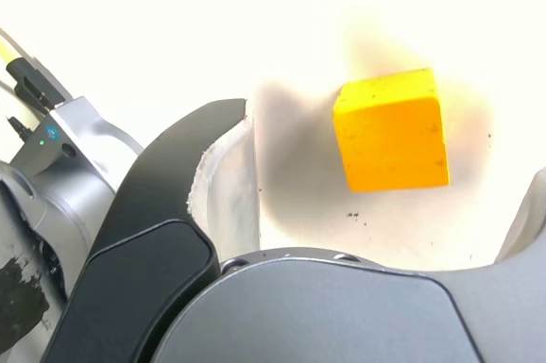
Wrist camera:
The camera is 18.2 cm above the table.
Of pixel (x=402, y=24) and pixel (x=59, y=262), pixel (x=402, y=24) is lower.
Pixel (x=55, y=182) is 4.7 cm above the table.
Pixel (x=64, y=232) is 6.8 cm above the table.
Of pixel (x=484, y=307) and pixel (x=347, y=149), pixel (x=347, y=149) is lower.
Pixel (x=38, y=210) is 7.3 cm above the table.
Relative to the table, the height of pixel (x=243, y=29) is 0.0 cm.
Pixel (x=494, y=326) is 13.9 cm above the table.
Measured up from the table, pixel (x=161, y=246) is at 13.8 cm.
